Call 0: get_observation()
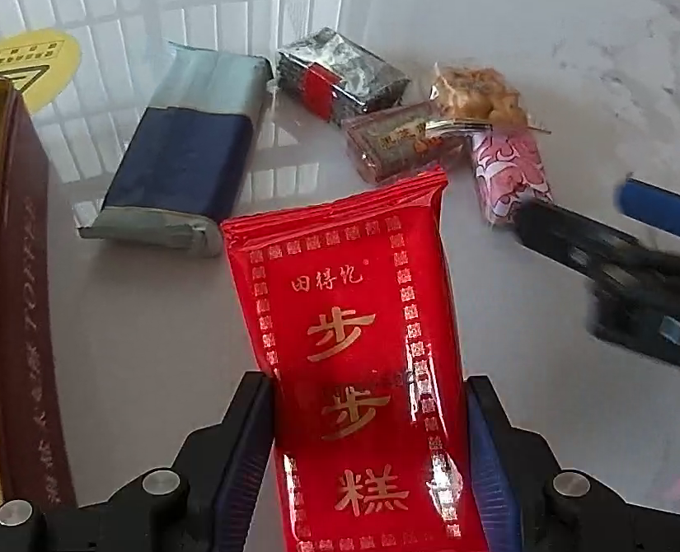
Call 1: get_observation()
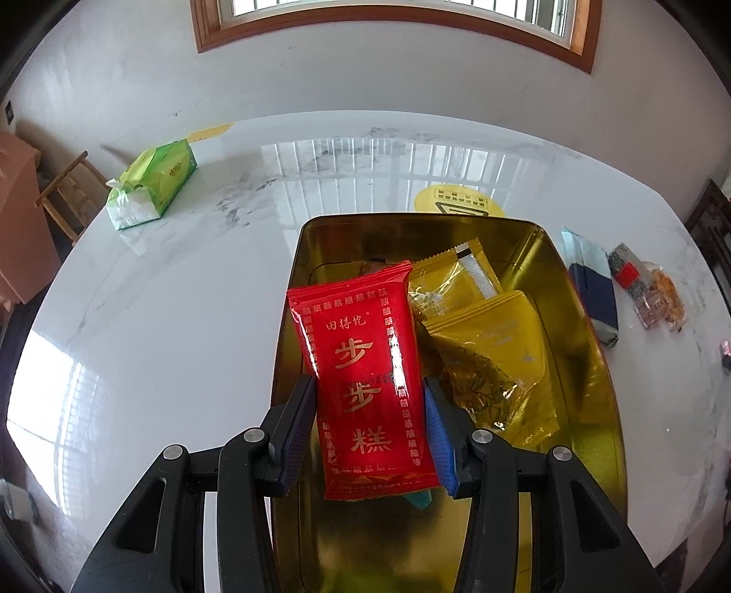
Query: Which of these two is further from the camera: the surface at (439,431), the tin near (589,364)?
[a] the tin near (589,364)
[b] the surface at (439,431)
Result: a
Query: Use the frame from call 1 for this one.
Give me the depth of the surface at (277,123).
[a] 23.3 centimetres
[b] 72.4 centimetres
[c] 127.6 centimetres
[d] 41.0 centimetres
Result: d
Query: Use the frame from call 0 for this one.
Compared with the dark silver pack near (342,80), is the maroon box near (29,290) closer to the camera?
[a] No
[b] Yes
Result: b
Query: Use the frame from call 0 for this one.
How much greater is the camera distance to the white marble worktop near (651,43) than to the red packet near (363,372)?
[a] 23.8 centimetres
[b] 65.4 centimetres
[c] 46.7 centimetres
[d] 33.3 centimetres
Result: a
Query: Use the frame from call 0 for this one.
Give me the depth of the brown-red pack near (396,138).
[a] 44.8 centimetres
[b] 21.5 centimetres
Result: b
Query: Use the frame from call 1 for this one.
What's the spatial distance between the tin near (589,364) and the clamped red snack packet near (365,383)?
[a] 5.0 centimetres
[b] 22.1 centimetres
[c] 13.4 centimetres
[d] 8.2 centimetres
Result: c
